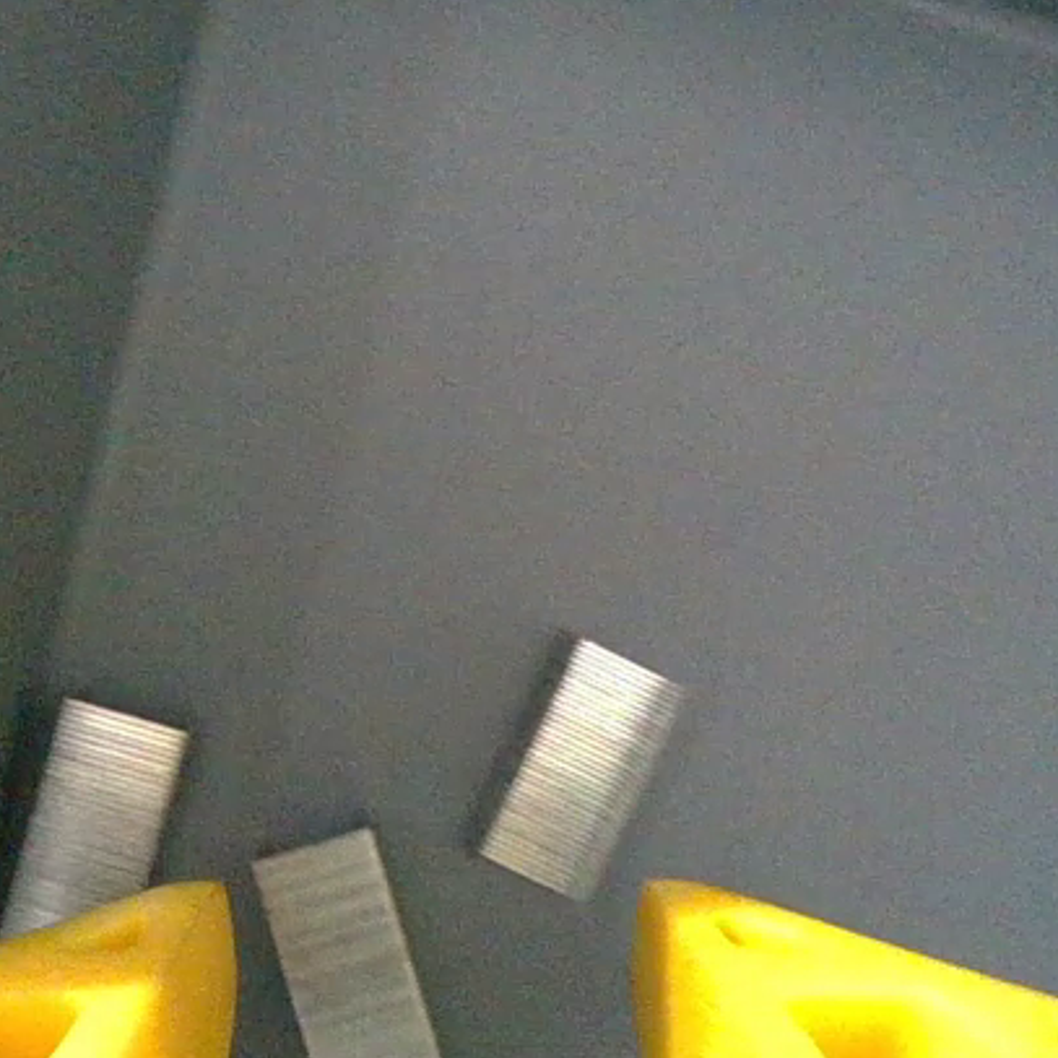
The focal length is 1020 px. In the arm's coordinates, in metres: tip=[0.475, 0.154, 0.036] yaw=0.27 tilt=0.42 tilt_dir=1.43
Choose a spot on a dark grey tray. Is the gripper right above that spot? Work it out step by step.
Dark grey tray: pixel (846, 399)
Going straight down, the gripper lands at: (404, 872)
Error right in the picture ≈ 0.049 m
Error up in the picture ≈ 0.051 m
Picture right, in the arm's axes = (cos(yaw), sin(yaw)) = (cos(0.27), sin(0.27)) = (0.964, 0.267)
Picture up, in the arm's axes = (-sin(yaw), cos(yaw)) = (-0.267, 0.964)
Move = error right * picture right + error up * picture up = 0.049 * (0.964, 0.267) + 0.051 * (-0.267, 0.964) = (0.034, 0.062) m
Target = tip + move = (0.475, 0.154) + (0.034, 0.062) = (0.509, 0.216) m
Length of the move = sqrt(0.034^2 + 0.062^2) = 0.071 m
Lined up (within 0.02 m)? 0.071 >= 0.02, so no
